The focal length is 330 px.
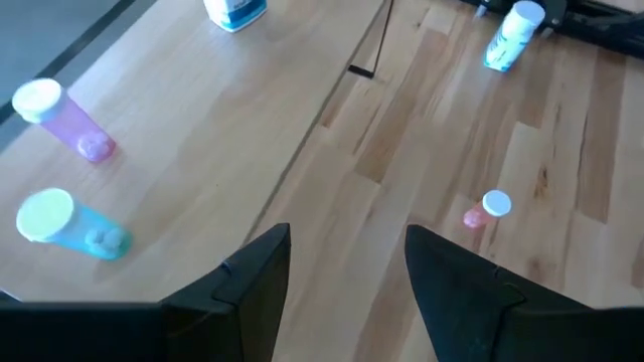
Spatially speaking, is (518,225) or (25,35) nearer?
(518,225)

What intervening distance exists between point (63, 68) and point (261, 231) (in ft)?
5.703

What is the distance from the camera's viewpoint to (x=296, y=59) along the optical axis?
0.932 ft

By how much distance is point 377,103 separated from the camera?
0.450m

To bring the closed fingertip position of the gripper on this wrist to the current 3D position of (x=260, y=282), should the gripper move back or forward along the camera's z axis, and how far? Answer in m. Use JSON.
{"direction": "back", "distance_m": 0.041}

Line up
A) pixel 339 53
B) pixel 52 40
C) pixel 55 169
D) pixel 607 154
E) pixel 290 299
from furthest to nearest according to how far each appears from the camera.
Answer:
pixel 52 40 → pixel 607 154 → pixel 290 299 → pixel 339 53 → pixel 55 169

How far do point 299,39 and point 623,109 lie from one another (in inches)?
18.71

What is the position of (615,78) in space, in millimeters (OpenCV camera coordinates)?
(431, -156, 478)

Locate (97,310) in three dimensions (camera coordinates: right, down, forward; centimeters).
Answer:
(-2.4, 1.3, 3.4)

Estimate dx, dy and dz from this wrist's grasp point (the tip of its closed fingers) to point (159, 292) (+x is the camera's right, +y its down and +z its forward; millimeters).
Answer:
(-114, 49, 95)

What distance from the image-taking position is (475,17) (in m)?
0.522

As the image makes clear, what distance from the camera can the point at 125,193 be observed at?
230 mm

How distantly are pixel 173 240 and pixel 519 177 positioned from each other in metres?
0.400

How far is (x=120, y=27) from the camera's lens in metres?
1.635

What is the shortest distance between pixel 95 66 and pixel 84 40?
5.778ft

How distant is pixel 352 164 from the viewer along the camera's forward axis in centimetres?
41.1

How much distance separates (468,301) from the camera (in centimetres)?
7.1

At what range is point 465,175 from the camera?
1.342 ft

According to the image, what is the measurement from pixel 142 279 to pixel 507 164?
1.373 ft

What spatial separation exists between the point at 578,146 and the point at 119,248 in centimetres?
52.8

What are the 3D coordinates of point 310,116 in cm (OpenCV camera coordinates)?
(-1.1, -5.4, 26.1)

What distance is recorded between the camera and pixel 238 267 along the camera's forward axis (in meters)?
0.073

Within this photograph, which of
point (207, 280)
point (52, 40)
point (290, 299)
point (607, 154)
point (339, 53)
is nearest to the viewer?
point (207, 280)

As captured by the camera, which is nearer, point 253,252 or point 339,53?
point 253,252

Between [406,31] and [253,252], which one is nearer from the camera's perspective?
[253,252]

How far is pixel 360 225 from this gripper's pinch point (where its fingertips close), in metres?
0.274

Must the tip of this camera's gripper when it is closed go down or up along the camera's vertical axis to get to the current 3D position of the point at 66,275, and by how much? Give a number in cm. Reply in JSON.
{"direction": "down", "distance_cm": 3.9}
